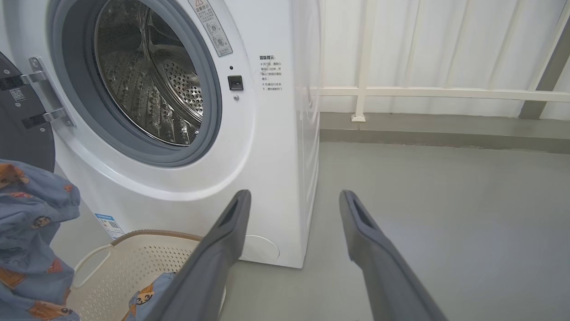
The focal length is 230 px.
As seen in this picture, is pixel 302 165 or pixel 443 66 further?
pixel 443 66

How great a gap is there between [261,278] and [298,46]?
0.529 meters

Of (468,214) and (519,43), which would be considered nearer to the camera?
(468,214)

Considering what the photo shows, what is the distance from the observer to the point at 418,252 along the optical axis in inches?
22.89

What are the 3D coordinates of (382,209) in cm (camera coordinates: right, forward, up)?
(32.0, 72.2, -16.1)

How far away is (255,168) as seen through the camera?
15.87 inches

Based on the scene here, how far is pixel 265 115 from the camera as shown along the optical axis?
0.343 m

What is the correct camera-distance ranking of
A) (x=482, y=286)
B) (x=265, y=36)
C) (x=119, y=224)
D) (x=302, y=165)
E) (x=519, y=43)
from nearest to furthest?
(x=265, y=36) → (x=302, y=165) → (x=482, y=286) → (x=119, y=224) → (x=519, y=43)

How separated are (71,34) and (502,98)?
4.855 ft

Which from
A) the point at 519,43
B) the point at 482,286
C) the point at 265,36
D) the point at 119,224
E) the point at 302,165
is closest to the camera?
the point at 265,36

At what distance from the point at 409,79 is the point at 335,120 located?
0.378m

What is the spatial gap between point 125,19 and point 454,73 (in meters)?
1.232

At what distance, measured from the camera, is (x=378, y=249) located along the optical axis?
70 millimetres

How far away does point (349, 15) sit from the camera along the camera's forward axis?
35.98 inches

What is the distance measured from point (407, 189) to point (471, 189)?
220 mm

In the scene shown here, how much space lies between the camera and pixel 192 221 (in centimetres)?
53.4

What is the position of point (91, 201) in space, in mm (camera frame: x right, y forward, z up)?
(-511, 581, -109)

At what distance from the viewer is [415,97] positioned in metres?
1.112

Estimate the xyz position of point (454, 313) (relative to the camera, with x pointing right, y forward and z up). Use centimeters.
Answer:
(36.2, 45.2, -32.7)

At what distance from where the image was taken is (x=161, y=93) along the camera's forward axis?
65.6 cm

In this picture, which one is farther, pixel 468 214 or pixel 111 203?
pixel 468 214

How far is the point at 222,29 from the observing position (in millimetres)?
307

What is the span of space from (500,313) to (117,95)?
3.225 feet
